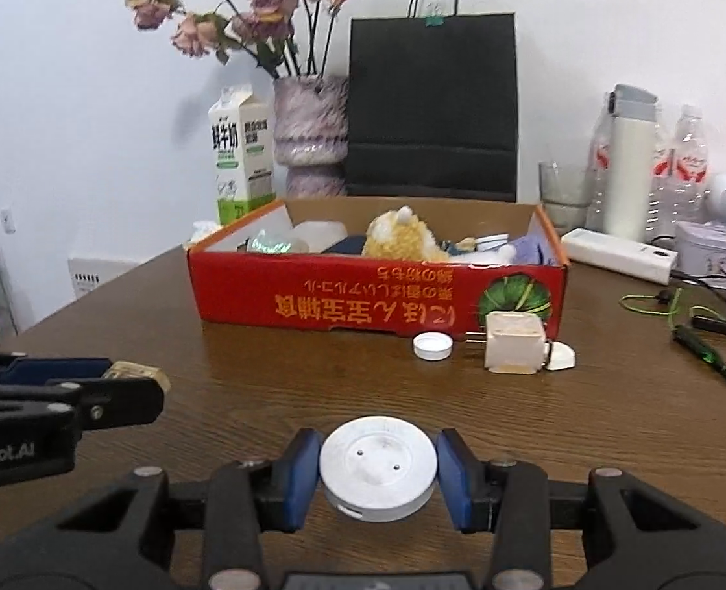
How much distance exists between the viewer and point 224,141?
0.711 metres

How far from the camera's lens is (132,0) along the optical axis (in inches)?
24.47

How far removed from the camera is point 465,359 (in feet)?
1.187

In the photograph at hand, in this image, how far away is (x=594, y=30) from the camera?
0.600 metres

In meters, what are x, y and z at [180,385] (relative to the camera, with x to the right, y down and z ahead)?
(-0.139, 0.067, 0.344)

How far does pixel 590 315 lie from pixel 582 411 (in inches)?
6.29

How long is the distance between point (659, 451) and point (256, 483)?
26.2 cm

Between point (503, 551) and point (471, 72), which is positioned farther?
point (471, 72)

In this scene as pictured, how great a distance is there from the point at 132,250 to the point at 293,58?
2.364 feet

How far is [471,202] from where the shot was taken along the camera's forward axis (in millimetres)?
559

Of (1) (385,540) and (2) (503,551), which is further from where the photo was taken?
(1) (385,540)

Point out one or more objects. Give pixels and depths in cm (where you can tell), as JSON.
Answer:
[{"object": "eraser", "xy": [139, 371]}, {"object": "round white disc", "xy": [377, 468], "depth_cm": 12.2}, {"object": "black cable", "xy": [698, 346]}, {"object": "yellow plush toy", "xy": [400, 235], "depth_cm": 37.5}, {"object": "cream plug adapter", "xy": [514, 350], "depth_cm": 33.2}, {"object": "white cap", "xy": [432, 345], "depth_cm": 36.5}]

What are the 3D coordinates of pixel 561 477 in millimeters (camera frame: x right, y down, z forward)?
(111, 101, 239)

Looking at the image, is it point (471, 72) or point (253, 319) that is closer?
point (253, 319)

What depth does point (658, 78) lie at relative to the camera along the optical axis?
587mm

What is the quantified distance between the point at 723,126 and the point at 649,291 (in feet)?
1.220

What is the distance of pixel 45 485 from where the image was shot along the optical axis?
9.43 inches

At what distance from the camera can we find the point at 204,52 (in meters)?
0.652
